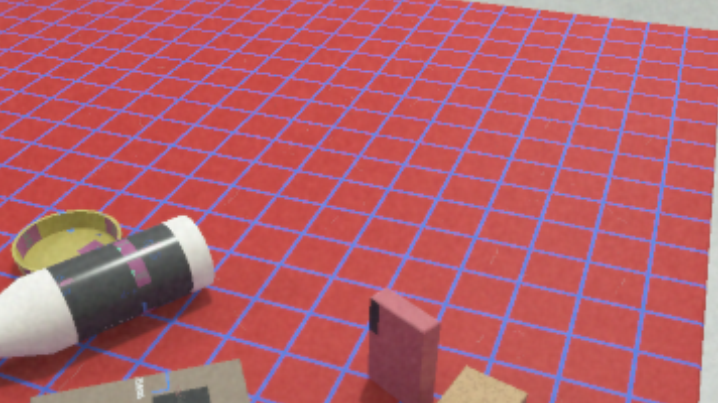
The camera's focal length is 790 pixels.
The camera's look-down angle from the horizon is 33°.
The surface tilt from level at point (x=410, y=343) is 90°.
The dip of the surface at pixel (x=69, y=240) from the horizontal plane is 1°.
